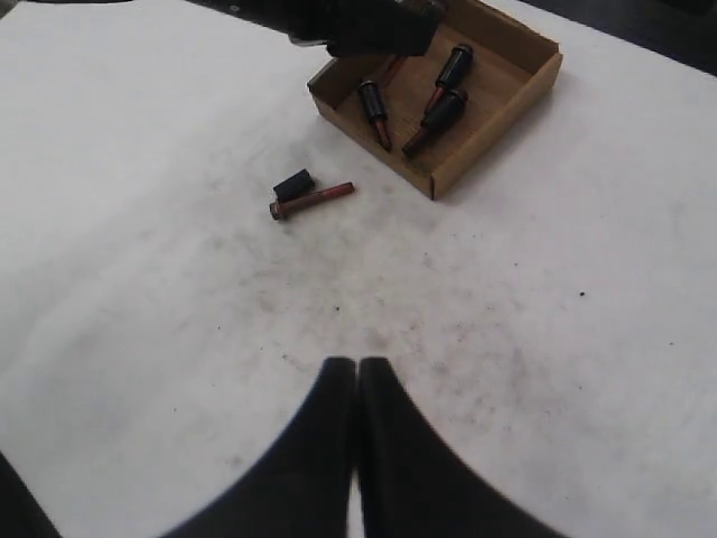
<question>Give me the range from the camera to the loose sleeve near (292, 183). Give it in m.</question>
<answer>Roughly 0.470 metres</answer>
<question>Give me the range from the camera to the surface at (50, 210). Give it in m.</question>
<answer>Roughly 0.533 metres</answer>
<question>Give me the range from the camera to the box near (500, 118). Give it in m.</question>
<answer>Roughly 0.425 metres</answer>
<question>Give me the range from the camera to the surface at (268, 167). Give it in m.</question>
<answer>Roughly 0.501 metres</answer>
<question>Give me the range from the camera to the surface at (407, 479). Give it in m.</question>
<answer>Roughly 0.072 metres</answer>
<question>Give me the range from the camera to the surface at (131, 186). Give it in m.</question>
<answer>Roughly 0.525 metres</answer>
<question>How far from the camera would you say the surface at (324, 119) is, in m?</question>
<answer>Roughly 0.510 metres</answer>
